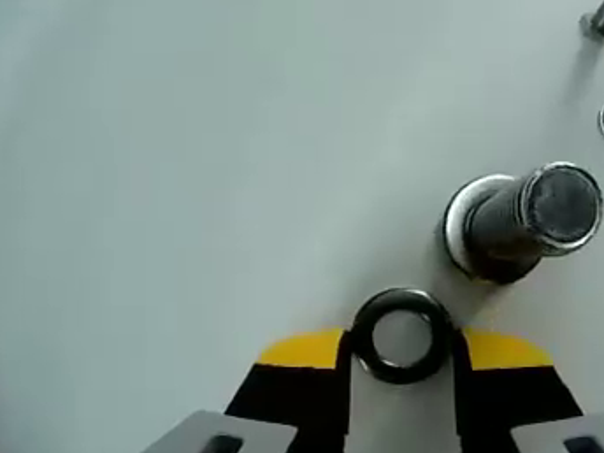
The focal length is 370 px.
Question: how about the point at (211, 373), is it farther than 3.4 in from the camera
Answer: yes

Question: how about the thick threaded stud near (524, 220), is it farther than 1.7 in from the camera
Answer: yes

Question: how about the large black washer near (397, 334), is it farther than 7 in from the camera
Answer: no

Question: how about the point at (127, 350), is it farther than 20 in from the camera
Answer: no

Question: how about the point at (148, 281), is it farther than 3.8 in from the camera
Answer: yes

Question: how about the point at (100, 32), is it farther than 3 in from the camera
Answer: yes

